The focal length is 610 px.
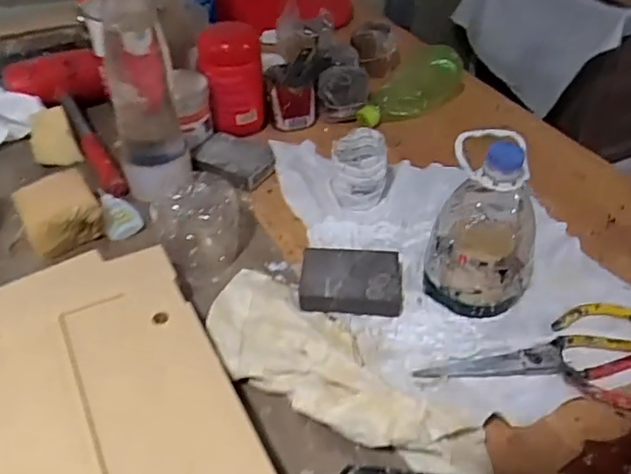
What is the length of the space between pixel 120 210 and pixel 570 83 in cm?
93.0

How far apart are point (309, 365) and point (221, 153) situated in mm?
337

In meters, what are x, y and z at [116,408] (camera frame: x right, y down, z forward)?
(-0.154, 0.133, 0.471)

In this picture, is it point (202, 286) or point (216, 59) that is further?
point (216, 59)

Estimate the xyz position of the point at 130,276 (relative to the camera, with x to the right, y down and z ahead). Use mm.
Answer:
(-178, 38, 581)

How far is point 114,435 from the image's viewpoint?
450 mm

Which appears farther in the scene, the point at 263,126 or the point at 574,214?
the point at 263,126

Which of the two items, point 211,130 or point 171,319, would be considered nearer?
point 171,319

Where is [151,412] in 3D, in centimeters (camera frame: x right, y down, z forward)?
(-12.6, 13.4, 46.4)

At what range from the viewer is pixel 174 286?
569 millimetres

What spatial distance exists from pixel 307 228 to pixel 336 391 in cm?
23.4

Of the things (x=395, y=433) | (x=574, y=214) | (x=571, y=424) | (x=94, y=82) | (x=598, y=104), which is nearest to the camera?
(x=395, y=433)

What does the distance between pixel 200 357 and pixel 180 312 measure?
5.8 cm

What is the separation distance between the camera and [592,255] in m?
0.667

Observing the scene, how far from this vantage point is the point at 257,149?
2.502ft

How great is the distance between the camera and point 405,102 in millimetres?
866

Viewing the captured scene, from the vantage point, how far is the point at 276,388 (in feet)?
1.700

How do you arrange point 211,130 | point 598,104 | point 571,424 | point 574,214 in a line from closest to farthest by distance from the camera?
point 571,424, point 574,214, point 211,130, point 598,104

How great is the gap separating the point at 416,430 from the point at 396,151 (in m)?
0.444

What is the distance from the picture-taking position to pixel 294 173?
75.5cm

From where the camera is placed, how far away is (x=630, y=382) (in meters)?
0.544

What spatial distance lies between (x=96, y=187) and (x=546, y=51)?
3.103 ft

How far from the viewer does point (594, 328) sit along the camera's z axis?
57.9 cm
